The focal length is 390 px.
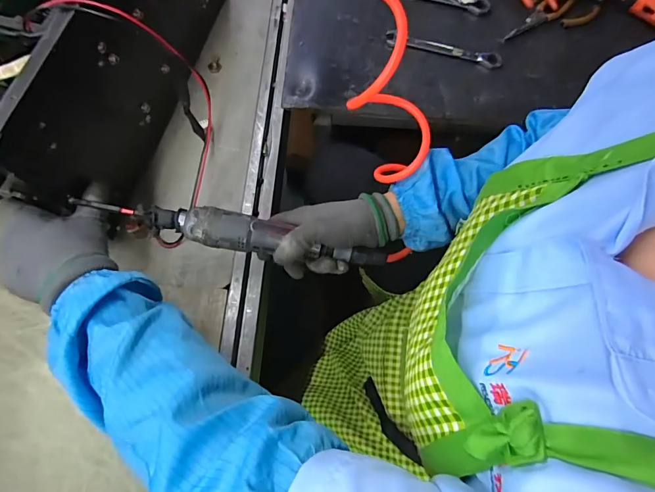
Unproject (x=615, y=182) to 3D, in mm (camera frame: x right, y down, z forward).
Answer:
(161, -35, 216)

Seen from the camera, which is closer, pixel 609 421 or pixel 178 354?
pixel 609 421

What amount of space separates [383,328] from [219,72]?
0.45 meters

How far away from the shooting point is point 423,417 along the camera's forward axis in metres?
0.26

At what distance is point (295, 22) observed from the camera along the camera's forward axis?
0.59 metres

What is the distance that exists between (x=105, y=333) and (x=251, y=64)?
0.45 m

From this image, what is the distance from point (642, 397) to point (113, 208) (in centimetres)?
43.9

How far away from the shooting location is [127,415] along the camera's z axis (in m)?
0.27

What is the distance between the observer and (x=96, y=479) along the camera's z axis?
0.42m

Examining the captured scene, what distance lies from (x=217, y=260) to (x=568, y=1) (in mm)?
662

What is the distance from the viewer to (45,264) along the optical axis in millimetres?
336

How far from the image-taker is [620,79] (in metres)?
0.27

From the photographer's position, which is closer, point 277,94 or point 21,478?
point 21,478

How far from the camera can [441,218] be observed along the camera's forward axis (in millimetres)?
401

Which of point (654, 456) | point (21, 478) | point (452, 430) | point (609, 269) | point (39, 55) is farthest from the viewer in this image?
point (21, 478)

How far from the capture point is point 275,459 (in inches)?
9.15

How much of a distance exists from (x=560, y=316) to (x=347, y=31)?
0.54 m

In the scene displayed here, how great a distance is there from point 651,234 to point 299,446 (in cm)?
22.3

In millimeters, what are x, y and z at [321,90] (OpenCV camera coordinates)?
(-8, -225, 559)

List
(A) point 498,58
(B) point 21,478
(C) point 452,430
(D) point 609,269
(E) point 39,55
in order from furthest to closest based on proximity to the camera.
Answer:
(A) point 498,58 > (B) point 21,478 > (E) point 39,55 > (C) point 452,430 > (D) point 609,269

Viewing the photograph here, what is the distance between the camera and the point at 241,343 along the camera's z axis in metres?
0.46

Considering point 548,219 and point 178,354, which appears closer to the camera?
point 548,219

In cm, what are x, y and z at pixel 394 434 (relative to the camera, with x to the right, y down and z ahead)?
(8.3, 23.1, 47.5)
